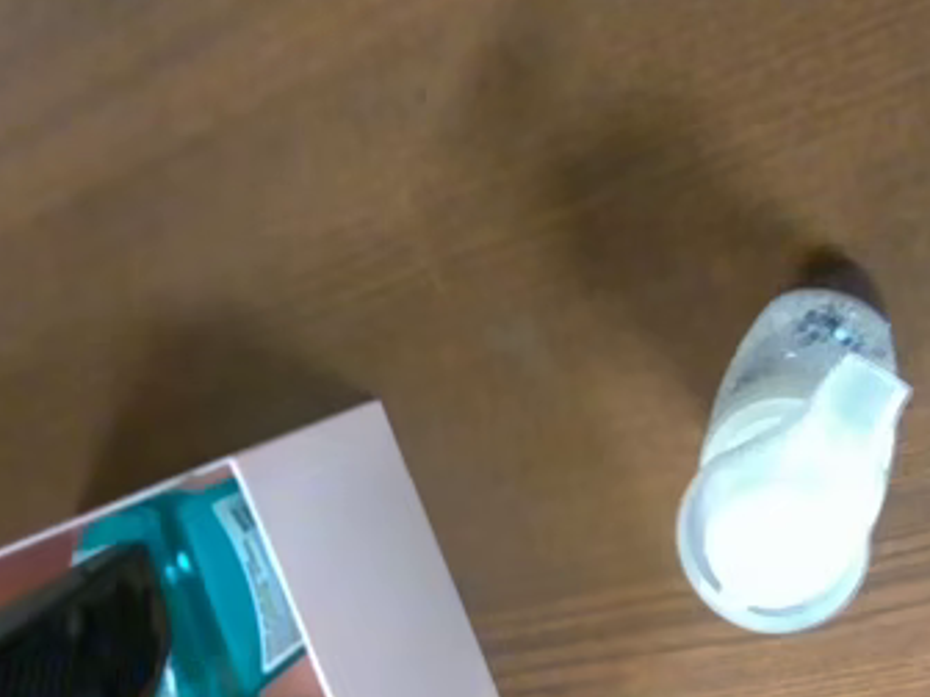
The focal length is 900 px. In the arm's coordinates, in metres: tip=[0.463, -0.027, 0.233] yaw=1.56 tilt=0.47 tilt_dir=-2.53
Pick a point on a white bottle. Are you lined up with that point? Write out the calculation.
White bottle: pixel (792, 496)
Going straight down, the gripper lands at: (788, 329)
Gap right in the image ~ 0.015 m
Gap up in the image ~ -0.011 m
Image right, in the arm's axes = (cos(yaw), sin(yaw)) = (cos(1.56), sin(1.56)) = (0.011, 1.000)
Image up, in the arm's axes = (-sin(yaw), cos(yaw)) = (-1.000, 0.011)
Move = gap right * image right + gap up * image up = 0.015 * (0.011, 1.000) + (-0.011) * (-1.000, 0.011) = (0.011, 0.015) m
Goal = tip + move = (0.463, -0.027) + (0.011, 0.015) = (0.474, -0.012) m
Distance to move = sqrt(0.011**2 + 0.015**2) = 0.019 m
Lined up (within 0.02 m)? 0.019 < 0.02, so yes
